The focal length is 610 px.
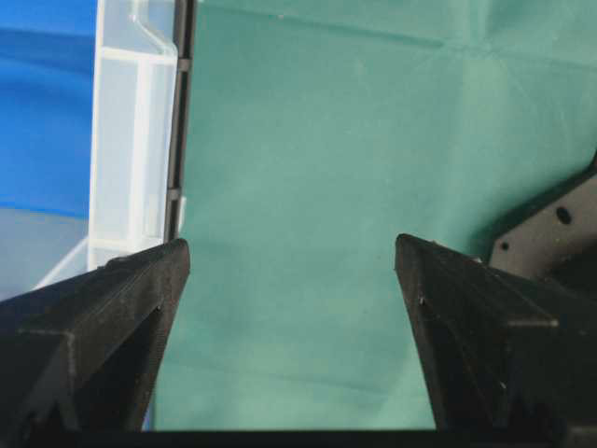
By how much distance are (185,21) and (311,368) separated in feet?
0.848

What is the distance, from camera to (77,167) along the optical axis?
0.355m

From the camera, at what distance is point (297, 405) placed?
0.439m

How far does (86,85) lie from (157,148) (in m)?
0.146

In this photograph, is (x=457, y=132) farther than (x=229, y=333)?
No

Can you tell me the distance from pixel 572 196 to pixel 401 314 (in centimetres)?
13.2

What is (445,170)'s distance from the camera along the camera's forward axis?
386mm

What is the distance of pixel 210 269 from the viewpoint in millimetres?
407

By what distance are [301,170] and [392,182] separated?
0.058 metres

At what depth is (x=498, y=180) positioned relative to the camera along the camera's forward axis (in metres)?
0.387

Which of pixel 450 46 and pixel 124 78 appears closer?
pixel 124 78

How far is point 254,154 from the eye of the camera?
1.259ft

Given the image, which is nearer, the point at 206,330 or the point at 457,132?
the point at 457,132

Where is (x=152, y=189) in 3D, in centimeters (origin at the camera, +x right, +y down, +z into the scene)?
(-5.4, -1.6, 22.8)

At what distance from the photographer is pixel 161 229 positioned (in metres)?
0.239

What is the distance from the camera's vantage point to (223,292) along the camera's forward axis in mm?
412

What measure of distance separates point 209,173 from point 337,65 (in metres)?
0.104

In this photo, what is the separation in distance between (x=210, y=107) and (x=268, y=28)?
59 millimetres

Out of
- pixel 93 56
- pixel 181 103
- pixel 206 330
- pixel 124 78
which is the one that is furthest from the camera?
pixel 206 330

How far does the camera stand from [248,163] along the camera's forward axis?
15.18 inches

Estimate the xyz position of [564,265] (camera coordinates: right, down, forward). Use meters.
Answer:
(0.168, 0.021, 0.379)

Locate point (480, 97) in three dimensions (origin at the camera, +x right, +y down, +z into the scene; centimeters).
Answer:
(11.4, -8.2, 37.2)

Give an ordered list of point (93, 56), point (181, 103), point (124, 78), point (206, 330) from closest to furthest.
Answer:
point (124, 78) → point (181, 103) → point (93, 56) → point (206, 330)
